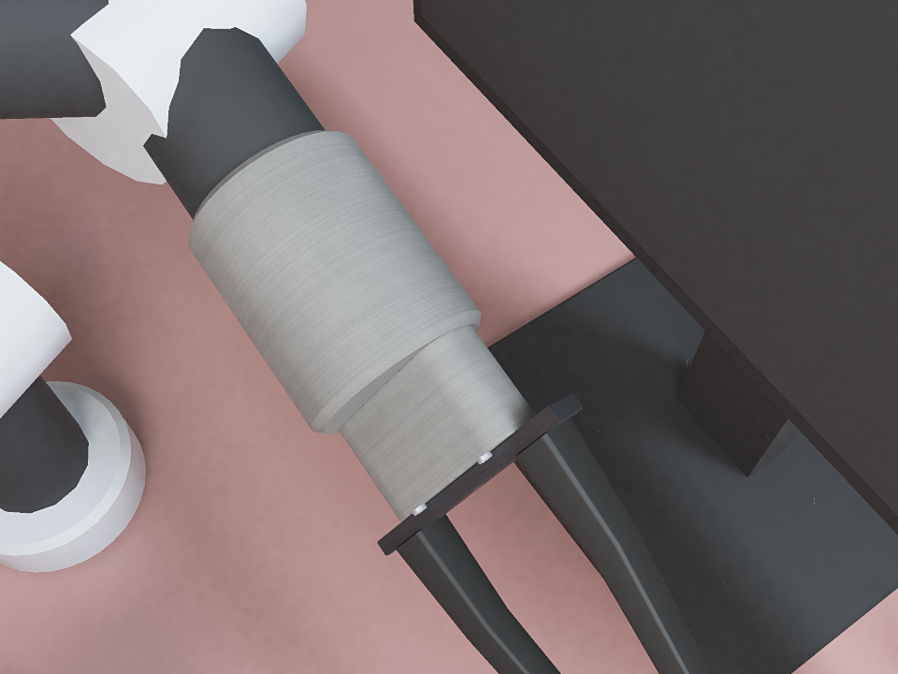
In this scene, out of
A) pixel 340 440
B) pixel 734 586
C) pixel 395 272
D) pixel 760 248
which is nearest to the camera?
pixel 395 272

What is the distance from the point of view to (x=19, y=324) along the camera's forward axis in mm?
378

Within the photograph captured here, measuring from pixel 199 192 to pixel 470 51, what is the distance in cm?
23.1

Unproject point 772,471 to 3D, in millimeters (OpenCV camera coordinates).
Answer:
(165, 68, 504)

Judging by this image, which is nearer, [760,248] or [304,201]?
[304,201]

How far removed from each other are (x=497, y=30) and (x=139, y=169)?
0.648 feet

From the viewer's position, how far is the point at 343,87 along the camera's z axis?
0.650 meters

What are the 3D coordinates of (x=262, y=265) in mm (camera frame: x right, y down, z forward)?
(-56, -21, 296)

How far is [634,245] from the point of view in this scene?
1.509 feet

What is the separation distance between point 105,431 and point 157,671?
0.118 meters

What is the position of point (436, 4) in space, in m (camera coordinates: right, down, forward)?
(-0.006, -0.171, 0.507)

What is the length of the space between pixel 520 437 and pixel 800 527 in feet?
0.859

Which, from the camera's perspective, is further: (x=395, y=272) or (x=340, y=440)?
(x=340, y=440)

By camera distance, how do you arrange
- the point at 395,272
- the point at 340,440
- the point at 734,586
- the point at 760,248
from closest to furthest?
1. the point at 395,272
2. the point at 760,248
3. the point at 734,586
4. the point at 340,440

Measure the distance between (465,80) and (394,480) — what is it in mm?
403

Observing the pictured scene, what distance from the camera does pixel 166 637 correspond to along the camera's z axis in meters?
0.474

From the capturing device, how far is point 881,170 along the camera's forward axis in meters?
0.304

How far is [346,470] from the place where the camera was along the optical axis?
516mm

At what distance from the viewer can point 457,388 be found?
290 mm

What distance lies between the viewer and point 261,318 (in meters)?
0.301

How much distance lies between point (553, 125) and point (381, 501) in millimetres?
206

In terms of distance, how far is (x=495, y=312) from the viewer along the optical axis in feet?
1.850

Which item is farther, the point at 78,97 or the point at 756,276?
the point at 756,276
